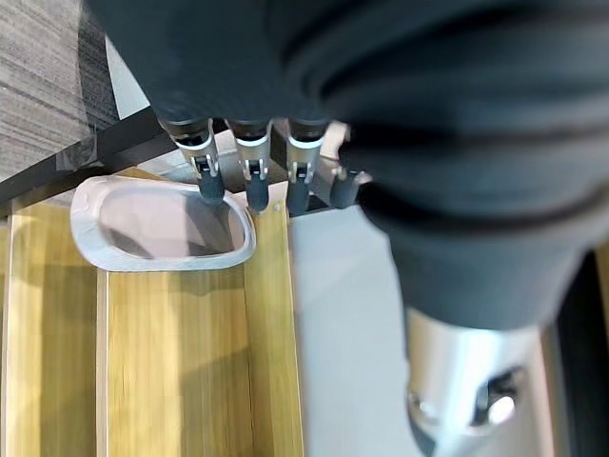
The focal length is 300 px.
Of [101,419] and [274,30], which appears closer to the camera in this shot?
[274,30]

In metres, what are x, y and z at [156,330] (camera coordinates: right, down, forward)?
(-0.163, 0.088, 0.311)

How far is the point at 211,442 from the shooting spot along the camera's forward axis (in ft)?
1.212

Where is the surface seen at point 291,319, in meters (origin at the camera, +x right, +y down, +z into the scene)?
(-0.029, 0.104, 0.426)

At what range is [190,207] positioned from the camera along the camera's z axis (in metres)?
0.326

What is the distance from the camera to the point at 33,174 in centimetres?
27.7

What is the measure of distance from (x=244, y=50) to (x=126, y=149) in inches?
8.25

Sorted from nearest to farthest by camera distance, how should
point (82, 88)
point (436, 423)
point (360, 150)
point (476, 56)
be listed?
point (476, 56)
point (360, 150)
point (436, 423)
point (82, 88)

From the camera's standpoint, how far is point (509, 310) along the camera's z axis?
0.060 m

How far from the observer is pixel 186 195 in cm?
32.1

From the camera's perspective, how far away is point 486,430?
81mm

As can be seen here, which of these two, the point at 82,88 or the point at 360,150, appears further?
the point at 82,88

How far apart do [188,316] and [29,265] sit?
0.629 ft

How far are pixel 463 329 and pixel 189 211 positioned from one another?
12.37 inches

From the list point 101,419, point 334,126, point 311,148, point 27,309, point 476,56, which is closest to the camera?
point 476,56

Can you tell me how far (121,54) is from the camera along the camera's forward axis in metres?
0.069

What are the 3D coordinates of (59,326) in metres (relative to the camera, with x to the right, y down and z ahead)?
(-0.310, 0.097, 0.363)

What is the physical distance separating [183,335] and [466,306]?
347 millimetres

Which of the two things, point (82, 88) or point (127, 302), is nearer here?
point (127, 302)

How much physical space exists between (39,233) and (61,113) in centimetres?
44.4

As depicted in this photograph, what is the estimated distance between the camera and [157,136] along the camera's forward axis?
214mm

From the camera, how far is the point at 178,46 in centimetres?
6.5

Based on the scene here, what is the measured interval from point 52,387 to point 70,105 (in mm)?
610
